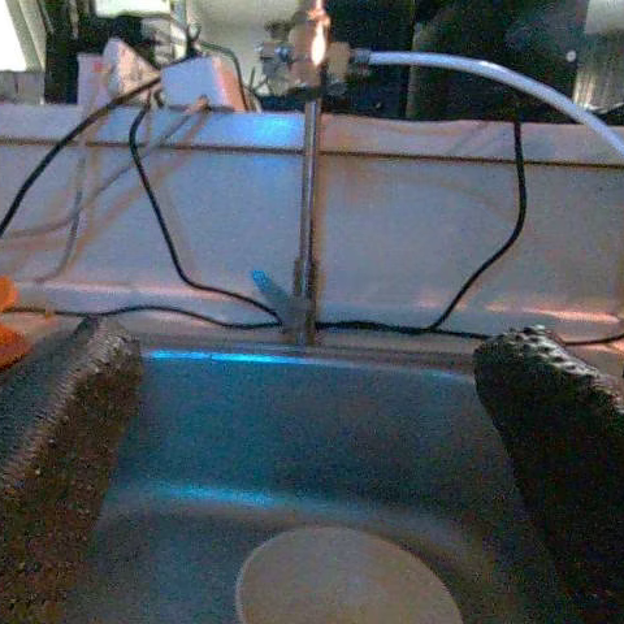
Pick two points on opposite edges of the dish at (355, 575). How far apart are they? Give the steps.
Physical size ~ 15.7 cm
Opposite edges: (239, 575), (436, 575)
Size in the image = 436 - 239 = 197 px
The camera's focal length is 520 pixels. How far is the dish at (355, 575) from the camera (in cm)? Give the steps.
Distance = focal length * physical size / size in the image = 520 * 15.7 / 197 = 41.4 cm
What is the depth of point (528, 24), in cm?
55.1
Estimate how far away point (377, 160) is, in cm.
53.4
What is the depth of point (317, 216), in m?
0.557
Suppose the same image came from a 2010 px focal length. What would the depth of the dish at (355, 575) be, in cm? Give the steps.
Distance = focal length * physical size / size in the image = 2010 * 15.7 / 197 = 160.2 cm
